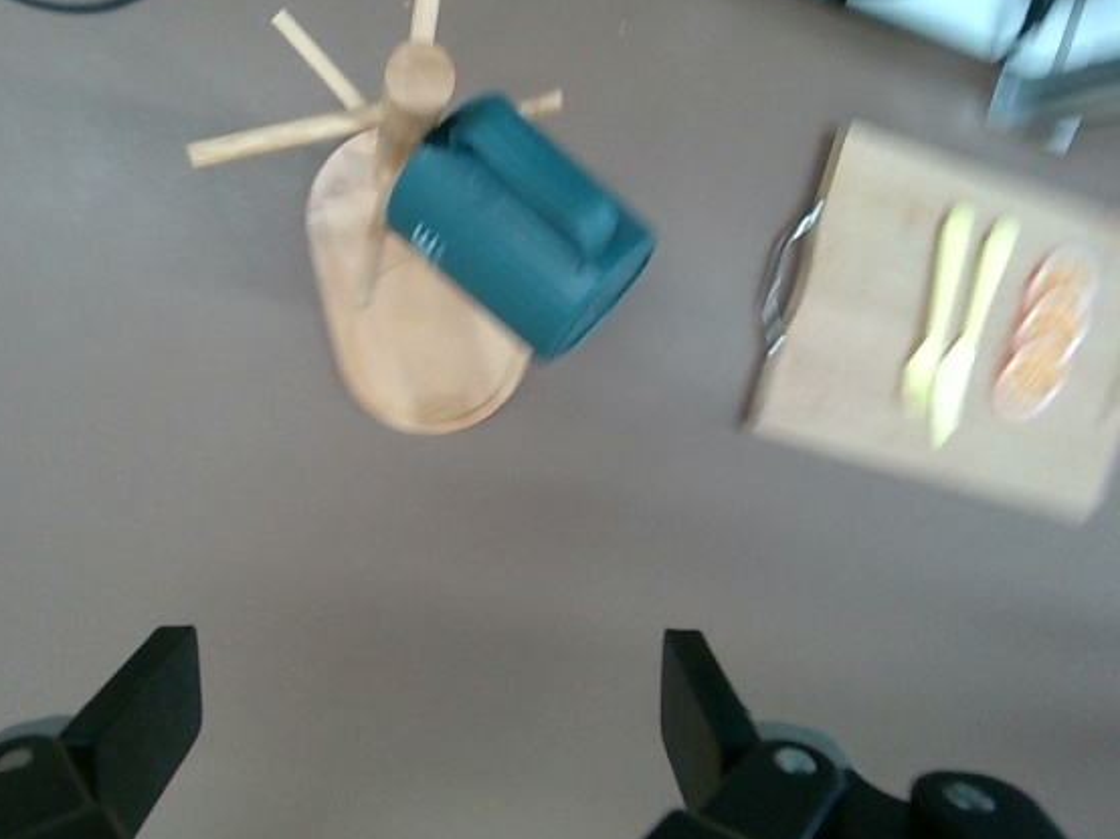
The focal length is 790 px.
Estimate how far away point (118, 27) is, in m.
0.513
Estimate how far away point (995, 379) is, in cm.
63.1
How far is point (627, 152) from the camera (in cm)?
57.7
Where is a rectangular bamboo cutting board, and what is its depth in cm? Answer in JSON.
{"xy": [825, 399], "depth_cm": 61.1}
